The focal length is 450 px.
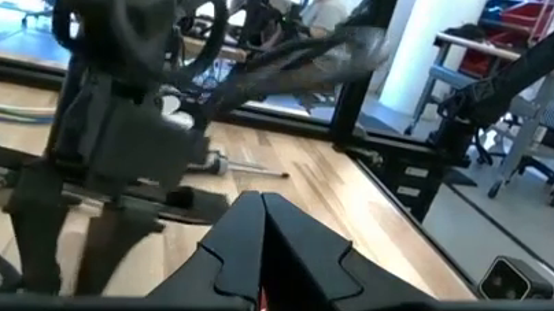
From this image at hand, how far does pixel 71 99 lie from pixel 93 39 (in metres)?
0.049

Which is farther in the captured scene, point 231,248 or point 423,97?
point 423,97

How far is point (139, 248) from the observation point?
382 millimetres

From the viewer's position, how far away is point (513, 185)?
3.577 metres

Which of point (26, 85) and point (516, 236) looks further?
point (516, 236)

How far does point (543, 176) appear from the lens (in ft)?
12.909

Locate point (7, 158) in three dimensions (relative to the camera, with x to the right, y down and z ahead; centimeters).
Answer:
(-13.9, 0.2, 21.4)

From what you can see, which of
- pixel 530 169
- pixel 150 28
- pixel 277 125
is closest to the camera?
pixel 150 28

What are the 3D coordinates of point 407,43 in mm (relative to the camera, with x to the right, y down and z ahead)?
(1191, -1043, 4255)

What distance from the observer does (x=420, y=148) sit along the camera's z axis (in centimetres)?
87.4

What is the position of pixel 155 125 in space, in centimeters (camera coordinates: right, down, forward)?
(-6.1, -1.5, 21.6)

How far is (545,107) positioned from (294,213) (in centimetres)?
361.4

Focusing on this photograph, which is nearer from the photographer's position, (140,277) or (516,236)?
(140,277)

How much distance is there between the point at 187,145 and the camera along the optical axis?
0.225 m

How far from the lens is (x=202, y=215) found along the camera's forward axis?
0.287 metres

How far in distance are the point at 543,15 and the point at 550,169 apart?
1165 mm

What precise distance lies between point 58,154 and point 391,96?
4.355 meters

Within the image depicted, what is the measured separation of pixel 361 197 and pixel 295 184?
3.63 inches

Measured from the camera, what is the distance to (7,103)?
58.7 cm

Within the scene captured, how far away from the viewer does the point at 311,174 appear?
2.124 feet

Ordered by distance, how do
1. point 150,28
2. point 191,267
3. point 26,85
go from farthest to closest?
point 26,85
point 150,28
point 191,267

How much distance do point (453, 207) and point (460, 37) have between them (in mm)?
1524

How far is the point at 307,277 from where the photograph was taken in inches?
2.65
